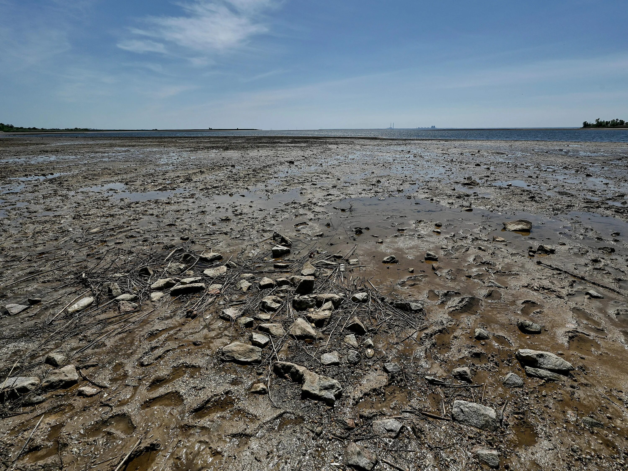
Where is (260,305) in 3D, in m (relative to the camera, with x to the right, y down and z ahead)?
(-0.78, 1.03, 4.15)

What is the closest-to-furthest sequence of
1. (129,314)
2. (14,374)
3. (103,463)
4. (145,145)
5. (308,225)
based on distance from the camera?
(103,463) < (14,374) < (129,314) < (308,225) < (145,145)

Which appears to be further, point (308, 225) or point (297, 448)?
point (308, 225)

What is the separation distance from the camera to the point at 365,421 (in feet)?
8.18

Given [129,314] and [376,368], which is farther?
[129,314]

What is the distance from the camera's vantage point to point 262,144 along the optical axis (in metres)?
42.3

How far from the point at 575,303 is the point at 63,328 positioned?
23.3 ft

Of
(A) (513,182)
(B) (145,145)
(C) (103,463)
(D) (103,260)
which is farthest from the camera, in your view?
(B) (145,145)

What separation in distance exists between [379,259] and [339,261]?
0.84m

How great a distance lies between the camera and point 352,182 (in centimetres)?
1421

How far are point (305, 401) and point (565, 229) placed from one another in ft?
26.5

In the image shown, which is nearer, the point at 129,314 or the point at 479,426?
the point at 479,426

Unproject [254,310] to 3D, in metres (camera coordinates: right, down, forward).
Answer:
(-0.86, 1.09, 4.08)

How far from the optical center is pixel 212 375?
2957 mm

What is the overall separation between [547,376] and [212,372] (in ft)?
11.5

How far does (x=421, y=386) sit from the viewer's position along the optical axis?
9.40 ft

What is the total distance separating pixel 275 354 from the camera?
10.6ft

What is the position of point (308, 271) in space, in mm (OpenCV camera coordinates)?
(-99, 637, 5023)

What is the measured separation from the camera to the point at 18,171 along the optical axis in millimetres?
17062

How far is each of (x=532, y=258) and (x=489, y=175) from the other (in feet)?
39.8

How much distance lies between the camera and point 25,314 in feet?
12.9

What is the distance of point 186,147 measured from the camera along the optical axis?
38656 mm

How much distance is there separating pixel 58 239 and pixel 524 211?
12772mm
